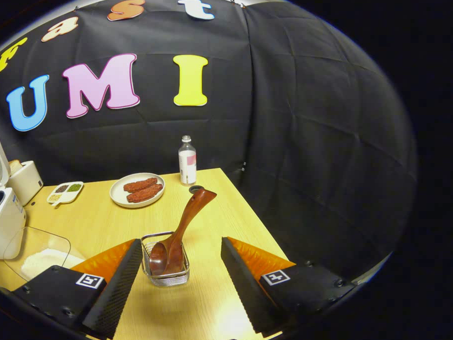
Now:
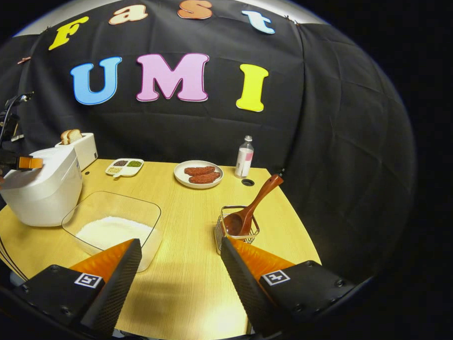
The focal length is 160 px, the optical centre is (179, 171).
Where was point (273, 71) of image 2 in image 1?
[214, 58]
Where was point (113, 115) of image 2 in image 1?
[50, 137]
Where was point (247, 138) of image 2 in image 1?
[185, 138]
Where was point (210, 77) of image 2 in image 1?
[140, 77]
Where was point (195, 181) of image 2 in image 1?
[133, 199]
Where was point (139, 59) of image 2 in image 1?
[64, 73]
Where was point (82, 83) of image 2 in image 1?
[16, 109]
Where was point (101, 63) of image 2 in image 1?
[30, 84]
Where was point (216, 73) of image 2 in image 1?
[146, 71]
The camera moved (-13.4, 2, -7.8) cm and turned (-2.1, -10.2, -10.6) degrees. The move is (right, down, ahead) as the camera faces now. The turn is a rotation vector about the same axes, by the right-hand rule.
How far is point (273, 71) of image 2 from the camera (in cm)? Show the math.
In image 1: (214, 58)
Lens distortion: too large to triangulate
Depth ≈ 59.3 cm
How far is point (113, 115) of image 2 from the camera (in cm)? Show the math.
In image 1: (50, 137)
Lens distortion: too large to triangulate
Depth ≈ 73.7 cm
